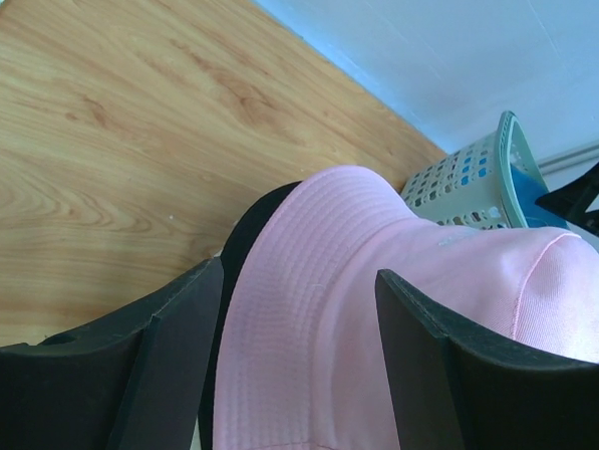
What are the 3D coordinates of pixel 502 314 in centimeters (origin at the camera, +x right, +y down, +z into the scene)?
(7.4, 3.3, 14.1)

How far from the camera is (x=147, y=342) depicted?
0.079m

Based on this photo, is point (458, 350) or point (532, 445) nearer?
point (532, 445)

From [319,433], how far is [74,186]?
0.230 metres

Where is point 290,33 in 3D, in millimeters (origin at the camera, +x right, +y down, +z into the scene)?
(-12, -255, 521)

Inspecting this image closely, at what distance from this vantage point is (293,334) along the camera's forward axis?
198 millimetres

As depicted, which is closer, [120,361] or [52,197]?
[120,361]

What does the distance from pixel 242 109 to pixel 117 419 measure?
1.256ft

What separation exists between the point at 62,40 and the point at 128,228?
0.154 meters

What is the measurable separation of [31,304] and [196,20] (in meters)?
0.315

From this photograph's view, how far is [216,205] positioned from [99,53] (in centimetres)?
15.5

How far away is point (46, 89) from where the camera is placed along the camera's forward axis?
0.279 m

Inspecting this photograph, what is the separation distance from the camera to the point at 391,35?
0.563 meters

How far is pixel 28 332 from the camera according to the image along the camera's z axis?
0.233m

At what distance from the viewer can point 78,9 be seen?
1.031ft

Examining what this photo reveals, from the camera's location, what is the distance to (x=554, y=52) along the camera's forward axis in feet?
1.935

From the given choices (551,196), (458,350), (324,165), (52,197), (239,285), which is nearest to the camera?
(458,350)

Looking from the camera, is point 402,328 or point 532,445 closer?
point 532,445

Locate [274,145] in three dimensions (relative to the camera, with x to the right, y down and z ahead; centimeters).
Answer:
(-2.8, -8.9, 43.6)

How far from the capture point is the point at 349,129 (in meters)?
0.557

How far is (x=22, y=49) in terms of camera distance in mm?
275

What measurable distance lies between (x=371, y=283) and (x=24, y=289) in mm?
209

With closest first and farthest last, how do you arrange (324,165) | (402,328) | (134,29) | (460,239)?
1. (402,328)
2. (460,239)
3. (134,29)
4. (324,165)
